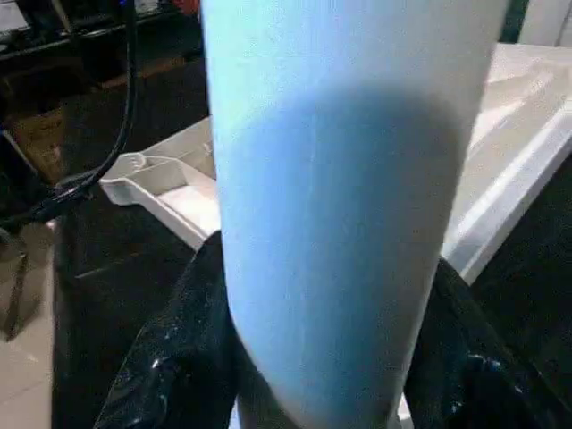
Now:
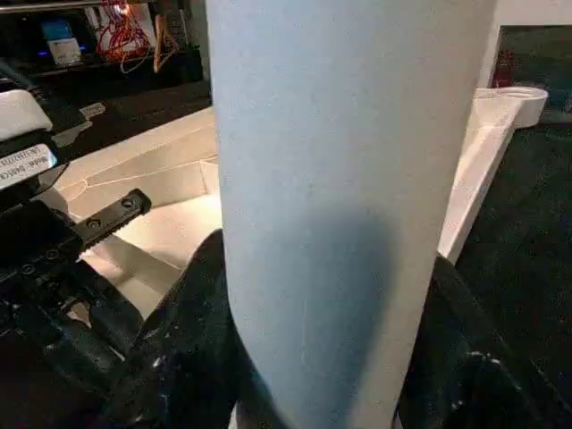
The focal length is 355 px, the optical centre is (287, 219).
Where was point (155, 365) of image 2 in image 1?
on the gripper
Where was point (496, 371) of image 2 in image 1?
on the gripper
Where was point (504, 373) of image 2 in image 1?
on the gripper
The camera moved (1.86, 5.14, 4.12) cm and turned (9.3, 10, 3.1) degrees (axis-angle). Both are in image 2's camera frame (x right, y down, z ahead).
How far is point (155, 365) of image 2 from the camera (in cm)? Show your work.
Match in image 1: it moves with the camera, so can't triangulate
Depth ~ 5.5 cm
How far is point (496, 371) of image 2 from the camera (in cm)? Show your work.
Match in image 1: it moves with the camera, so can't triangulate
Depth ~ 5.7 cm
